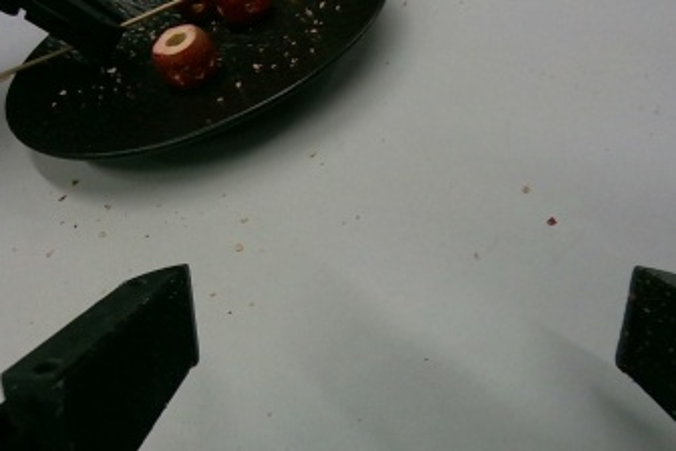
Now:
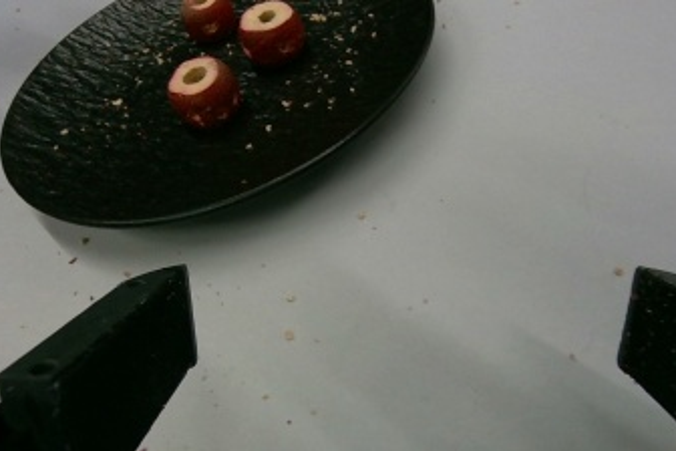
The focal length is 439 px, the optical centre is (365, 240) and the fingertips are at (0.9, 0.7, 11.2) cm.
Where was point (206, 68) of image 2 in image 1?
[186, 33]
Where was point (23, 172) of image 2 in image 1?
[22, 122]
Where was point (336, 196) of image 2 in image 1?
[294, 140]
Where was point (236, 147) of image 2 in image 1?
[209, 101]
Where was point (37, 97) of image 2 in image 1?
[41, 65]
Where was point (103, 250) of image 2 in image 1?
[87, 186]
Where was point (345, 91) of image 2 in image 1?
[306, 53]
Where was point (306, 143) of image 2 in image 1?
[268, 92]
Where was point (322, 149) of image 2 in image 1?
[281, 90]
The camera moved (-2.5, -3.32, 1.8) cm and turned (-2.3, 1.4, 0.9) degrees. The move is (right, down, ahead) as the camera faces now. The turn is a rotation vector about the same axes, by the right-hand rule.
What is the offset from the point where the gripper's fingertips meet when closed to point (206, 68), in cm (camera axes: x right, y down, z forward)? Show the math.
In image 1: (186, 33)
Lens distortion: small
Without the rotation = (186, 33) rotated by (2.3, -1.4, -0.9) degrees = (166, 12)
Disparity in y = 12 − 68 = -56 px
Pixels from centre = 12 − 240 = -228 px
Depth = (focal length × move down − pixels from centre × move ahead) ÷ disparity = (439 × (-3.32) − (-228) × 1.8) ÷ (-56) = (-1457.48 − (-410.4)) ÷ (-56) = -1047.08 ÷ (-56) = 18.7 cm
Right of the camera ≈ -6.9 cm
Down from the camera ≈ -7.5 cm
Offset = (right, down, depth) − fingertips = (-6.9, -7.5, 18.7) − (0.9, 0.7, 11.2) = (-7.8, -8.2, 7.5) cm
Is that point where the fingertips would close? no
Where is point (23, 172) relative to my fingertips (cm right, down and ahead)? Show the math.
In image 1: (22, 122)
Lens distortion: small
Without the rotation = (22, 122) rotated by (2.3, -1.4, -0.9) degrees = (-2, 106)
Disparity in y = 106 − 172 = -66 px
Pixels from centre = 106 − 240 = -134 px
Depth = (focal length × move down − pixels from centre × move ahead) ÷ disparity = (439 × (-3.32) − (-134) × 1.8) ÷ (-66) = (-1457.48 − (-241.2)) ÷ (-66) = -1216.28 ÷ (-66) = 18.4 cm
Right of the camera ≈ -14.5 cm
Down from the camera ≈ -2.9 cm
Offset = (right, down, depth) − fingertips = (-14.5, -2.9, 18.4) − (0.9, 0.7, 11.2) = (-15.4, -3.6, 7.2) cm
Is that point where the fingertips would close? no
